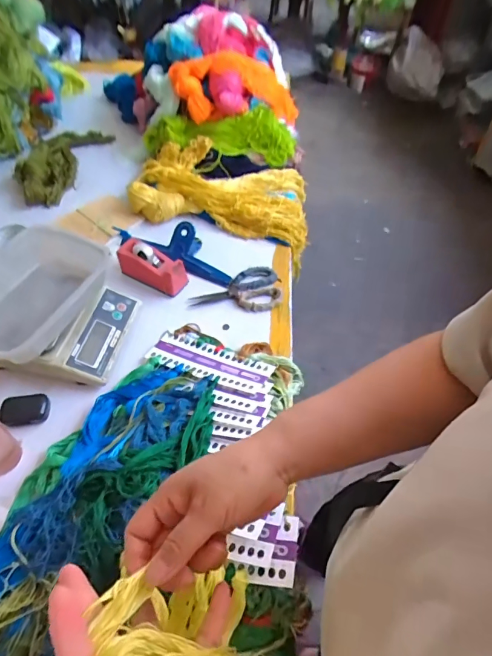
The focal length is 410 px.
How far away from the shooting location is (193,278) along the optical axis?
93.9 cm

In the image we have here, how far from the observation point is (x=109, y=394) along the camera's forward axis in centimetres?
73.1

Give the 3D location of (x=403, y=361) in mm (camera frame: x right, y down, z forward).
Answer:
(132, 28, 342)

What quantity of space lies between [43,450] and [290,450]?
56.2 cm

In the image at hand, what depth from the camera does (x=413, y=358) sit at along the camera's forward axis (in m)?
0.340

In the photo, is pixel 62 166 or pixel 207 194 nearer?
pixel 207 194

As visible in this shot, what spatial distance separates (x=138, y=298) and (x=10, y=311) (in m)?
0.277

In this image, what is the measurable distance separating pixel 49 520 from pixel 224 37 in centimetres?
122.2

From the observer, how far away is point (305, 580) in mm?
966

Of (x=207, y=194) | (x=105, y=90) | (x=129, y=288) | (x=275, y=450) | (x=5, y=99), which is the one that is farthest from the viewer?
(x=105, y=90)

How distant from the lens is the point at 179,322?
2.792 feet

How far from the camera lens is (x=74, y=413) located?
0.739m

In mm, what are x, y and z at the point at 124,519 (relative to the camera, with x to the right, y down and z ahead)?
(-163, 257, 549)

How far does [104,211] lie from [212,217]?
0.278m

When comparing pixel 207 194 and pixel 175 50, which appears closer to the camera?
pixel 207 194

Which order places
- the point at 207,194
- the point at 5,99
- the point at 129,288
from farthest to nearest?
1. the point at 5,99
2. the point at 207,194
3. the point at 129,288

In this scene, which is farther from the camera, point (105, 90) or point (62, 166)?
point (105, 90)

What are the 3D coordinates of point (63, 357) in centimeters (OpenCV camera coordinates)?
(-32.9, 5.4, 73.9)

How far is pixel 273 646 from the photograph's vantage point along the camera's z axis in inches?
19.77

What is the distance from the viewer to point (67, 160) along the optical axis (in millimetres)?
1200

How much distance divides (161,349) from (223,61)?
2.615 ft

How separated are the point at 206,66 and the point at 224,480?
1164mm

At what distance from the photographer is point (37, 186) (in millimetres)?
1083
